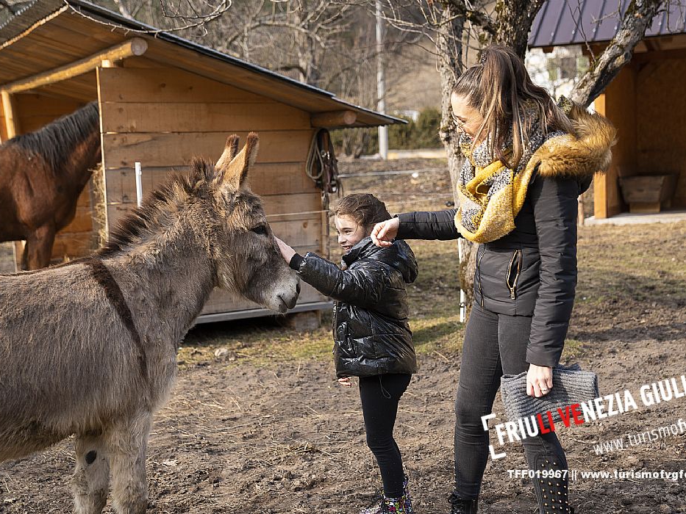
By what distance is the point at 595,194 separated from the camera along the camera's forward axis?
521 inches

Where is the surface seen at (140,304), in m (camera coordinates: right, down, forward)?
(-0.90, 0.21, 3.06)

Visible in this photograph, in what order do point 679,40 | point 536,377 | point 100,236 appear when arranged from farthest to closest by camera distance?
1. point 679,40
2. point 100,236
3. point 536,377

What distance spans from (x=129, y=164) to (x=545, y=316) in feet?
15.9

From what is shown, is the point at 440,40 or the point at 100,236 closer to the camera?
the point at 440,40

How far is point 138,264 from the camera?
3.15m

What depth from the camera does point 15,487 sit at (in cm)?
408

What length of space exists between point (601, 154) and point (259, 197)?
164cm

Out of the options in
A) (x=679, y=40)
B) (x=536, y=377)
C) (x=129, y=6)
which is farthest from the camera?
(x=129, y=6)

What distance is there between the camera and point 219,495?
154 inches

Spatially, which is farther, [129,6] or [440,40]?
[129,6]

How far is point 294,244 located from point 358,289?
4.35 meters

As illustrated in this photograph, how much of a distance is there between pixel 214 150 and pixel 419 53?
21791mm

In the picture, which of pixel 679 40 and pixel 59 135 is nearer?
pixel 59 135

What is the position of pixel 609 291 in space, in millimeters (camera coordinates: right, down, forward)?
(3181, 408, 8185)

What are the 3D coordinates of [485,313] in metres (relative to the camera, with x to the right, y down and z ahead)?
(0.63, 0.25, 3.04)

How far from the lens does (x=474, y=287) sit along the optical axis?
3.08 metres

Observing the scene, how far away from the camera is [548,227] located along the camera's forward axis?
2.65m

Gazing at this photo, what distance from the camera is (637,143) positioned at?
14900 millimetres

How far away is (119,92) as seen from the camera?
634 cm

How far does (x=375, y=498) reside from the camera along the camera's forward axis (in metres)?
3.74

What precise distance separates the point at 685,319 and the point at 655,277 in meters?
1.81

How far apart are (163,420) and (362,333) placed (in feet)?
8.30
